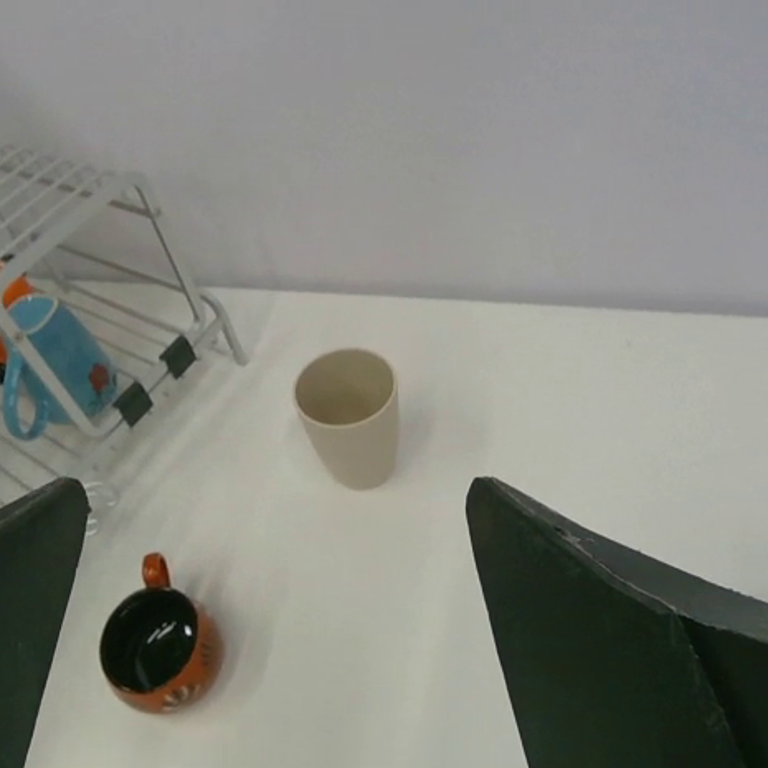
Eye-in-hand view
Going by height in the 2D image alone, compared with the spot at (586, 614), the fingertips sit higher.
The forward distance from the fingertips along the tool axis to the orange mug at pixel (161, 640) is 90 mm.
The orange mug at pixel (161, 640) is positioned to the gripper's left.
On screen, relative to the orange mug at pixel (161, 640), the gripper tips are higher.
